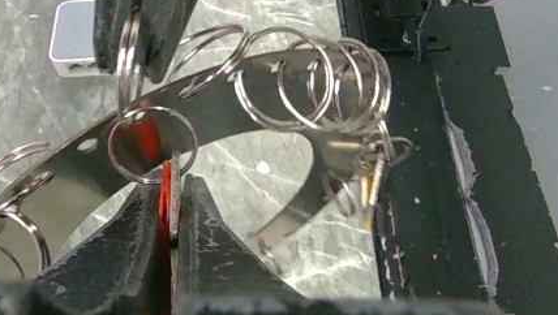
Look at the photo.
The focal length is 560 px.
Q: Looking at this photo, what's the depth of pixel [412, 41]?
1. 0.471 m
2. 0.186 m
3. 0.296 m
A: 1
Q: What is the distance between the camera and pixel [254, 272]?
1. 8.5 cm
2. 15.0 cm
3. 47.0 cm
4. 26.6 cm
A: 1
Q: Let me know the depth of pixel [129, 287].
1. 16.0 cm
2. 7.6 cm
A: 2
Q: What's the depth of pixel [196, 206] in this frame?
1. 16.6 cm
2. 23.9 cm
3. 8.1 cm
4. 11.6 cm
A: 4
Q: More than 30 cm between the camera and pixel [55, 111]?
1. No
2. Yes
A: 2
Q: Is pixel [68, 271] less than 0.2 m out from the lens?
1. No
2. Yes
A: 2
